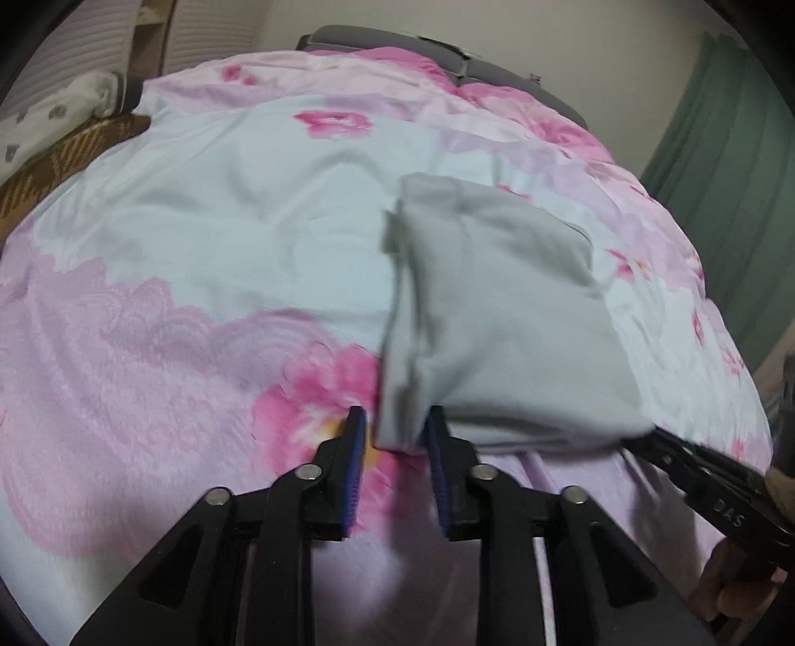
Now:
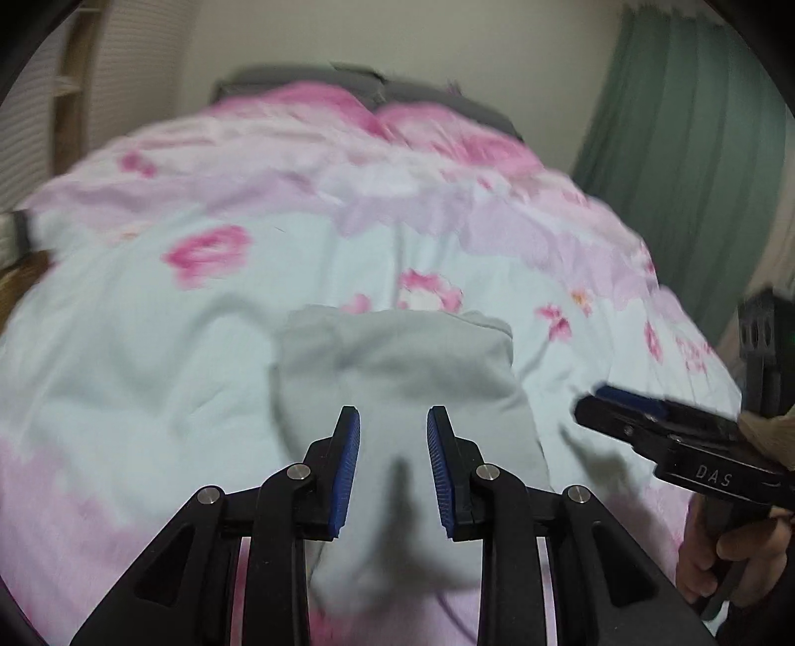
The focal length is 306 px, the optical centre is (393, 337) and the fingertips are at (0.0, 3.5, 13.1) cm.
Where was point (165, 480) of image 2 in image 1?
[270, 271]
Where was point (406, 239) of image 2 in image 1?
[503, 165]
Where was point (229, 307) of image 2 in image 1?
[352, 158]
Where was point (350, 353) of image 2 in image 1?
[469, 203]
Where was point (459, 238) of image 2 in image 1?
[545, 178]
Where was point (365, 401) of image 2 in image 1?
[479, 239]
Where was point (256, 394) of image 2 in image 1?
[374, 221]
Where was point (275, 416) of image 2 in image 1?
[391, 246]
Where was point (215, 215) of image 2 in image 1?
[333, 105]
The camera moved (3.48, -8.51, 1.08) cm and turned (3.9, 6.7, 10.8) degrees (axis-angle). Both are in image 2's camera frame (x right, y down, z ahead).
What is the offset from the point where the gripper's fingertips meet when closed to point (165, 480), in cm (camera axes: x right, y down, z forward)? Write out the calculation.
Match in image 1: (270, 271)
Lens distortion: too large to triangulate
Depth ≈ 11.4 cm
Right of the camera ≈ -12.0 cm
Down from the camera ≈ 7.5 cm
Offset = (right, down, depth) − fingertips = (-12.0, 7.5, 11.4) − (0.0, 3.5, 13.1) = (-12.0, 4.0, -1.7) cm
Between the fingers? no
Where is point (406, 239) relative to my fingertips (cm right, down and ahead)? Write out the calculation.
Match in image 1: (503, 165)
Lens distortion: too large to triangulate
Depth ≈ 28.4 cm
Right of the camera ≈ 1.2 cm
Down from the camera ≈ -9.5 cm
Offset = (right, down, depth) − fingertips = (1.2, -9.5, 28.4) − (0.0, 3.5, 13.1) = (1.2, -13.0, 15.3) cm
Between the fingers? no
